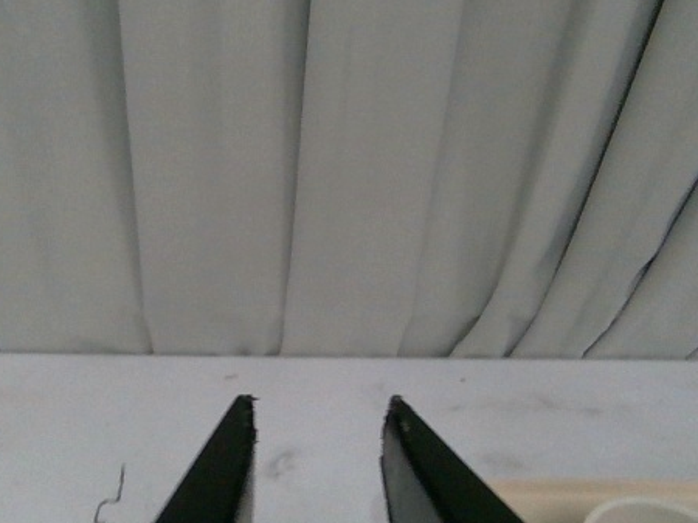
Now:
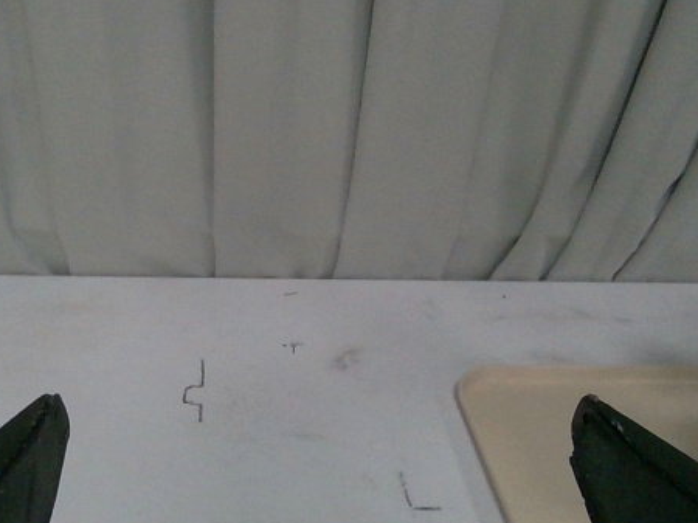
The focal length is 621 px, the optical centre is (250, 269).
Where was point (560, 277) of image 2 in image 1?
[526, 353]
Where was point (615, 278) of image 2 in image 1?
[585, 355]
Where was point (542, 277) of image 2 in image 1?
[506, 353]
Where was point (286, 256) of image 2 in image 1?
[226, 336]
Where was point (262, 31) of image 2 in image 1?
[178, 113]
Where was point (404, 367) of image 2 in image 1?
[343, 474]
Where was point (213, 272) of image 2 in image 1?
[150, 349]
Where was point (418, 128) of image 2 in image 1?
[359, 211]
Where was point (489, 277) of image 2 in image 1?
[449, 353]
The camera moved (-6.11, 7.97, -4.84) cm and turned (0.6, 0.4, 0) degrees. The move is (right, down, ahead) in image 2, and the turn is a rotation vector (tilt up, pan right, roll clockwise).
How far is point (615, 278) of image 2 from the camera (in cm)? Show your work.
In image 1: (585, 355)
Lens distortion: small
With the camera's turn undone = (585, 355) rotated by (-0.6, -0.4, 0) degrees = (580, 361)
Parallax in y = 361 - 278 = 83 px
Pixels from centre = 361 - 269 = 92 px
Depth = (focal length · move down - pixels from centre · move ahead) / parallax = (621 · 7.97 - 92 · (-4.84)) / 83 = (4949.37 - (-445.28)) / 83 = 5394.65 / 83 = 65.0 cm
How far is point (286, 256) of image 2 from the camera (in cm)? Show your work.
In image 1: (226, 336)
Lens distortion: small
With the camera's turn undone = (226, 336) rotated by (-0.6, -0.4, 0) degrees = (222, 343)
Parallax in y = 343 - 256 = 87 px
Pixels from centre = 343 - 269 = 74 px
Depth = (focal length · move down - pixels from centre · move ahead) / parallax = (621 · 7.97 - 74 · (-4.84)) / 87 = (4949.37 - (-358.16)) / 87 = 5307.53 / 87 = 61.0 cm
